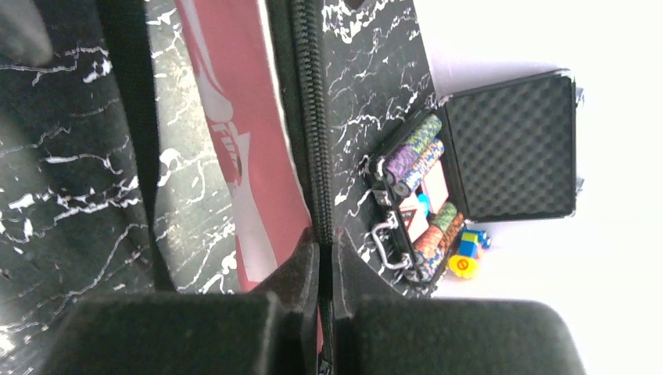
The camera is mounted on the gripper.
Can you tell if the black zipper near <312, 117> is closer to the camera than the marble table near <367, 70>?
Answer:
yes
Could you estimate how far the spot at <20, 96> is from the camera, in inches?
Answer:
9
The spot at <340, 29> and the spot at <625, 194>: which one is nearer to the camera?
Answer:
spot at <340, 29>
need distance the marble table near <367, 70> to the black zipper near <312, 117>
Answer in inches.
Answer:
18
Compute the norm of the vector from the spot at <593, 190> to the spot at <340, 29>. Answer in inches.
Answer:
22
am i right that the spot at <26, 138> is further from camera than the spot at <593, 190>
Answer:
no
